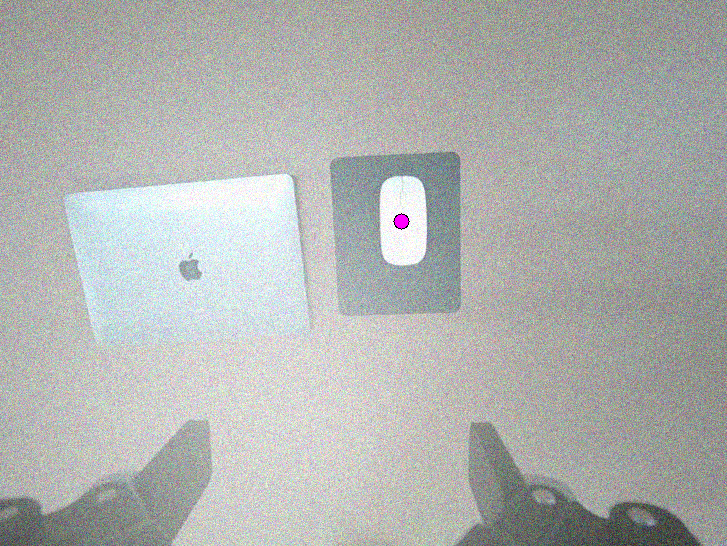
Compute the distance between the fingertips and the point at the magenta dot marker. about 424mm
